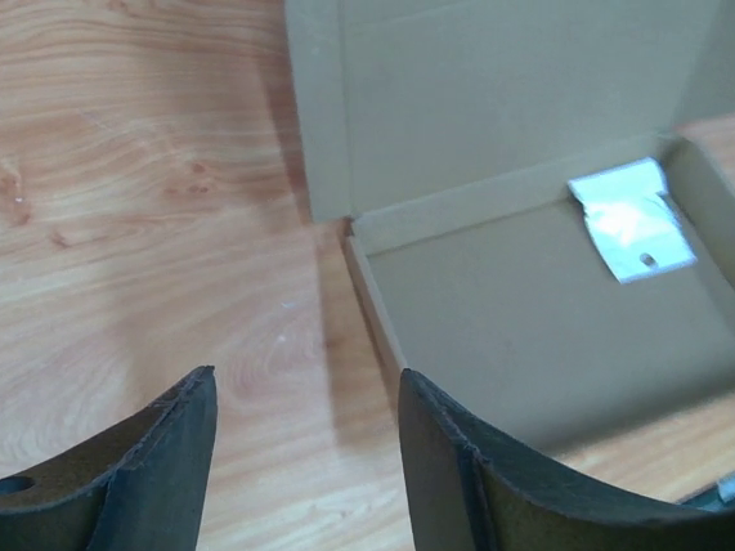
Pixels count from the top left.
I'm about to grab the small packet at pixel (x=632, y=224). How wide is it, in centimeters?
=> 4.9 cm
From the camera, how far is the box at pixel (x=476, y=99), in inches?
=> 10.1 in
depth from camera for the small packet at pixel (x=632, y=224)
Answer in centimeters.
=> 31.1 cm
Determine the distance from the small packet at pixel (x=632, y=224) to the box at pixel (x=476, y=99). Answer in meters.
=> 0.128 m
